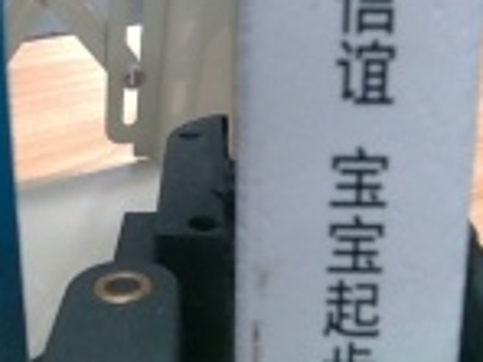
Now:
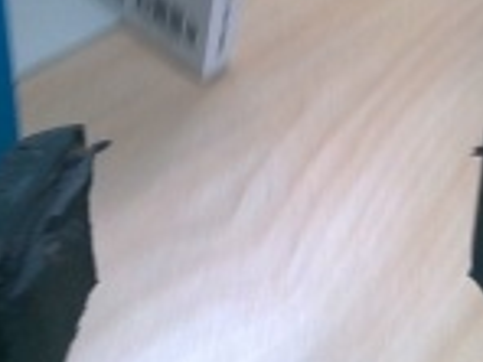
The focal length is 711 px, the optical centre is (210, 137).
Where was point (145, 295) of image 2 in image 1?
out of view
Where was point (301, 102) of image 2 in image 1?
out of view
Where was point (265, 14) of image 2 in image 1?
out of view
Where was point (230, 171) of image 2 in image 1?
out of view
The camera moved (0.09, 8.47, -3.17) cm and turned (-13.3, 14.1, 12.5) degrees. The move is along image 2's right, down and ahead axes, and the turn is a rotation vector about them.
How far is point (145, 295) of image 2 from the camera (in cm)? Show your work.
Same point in image 1: out of view, so can't triangulate
Estimated depth: about 20.9 cm
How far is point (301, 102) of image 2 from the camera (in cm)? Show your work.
Same point in image 1: out of view, so can't triangulate
Estimated depth: about 26.7 cm
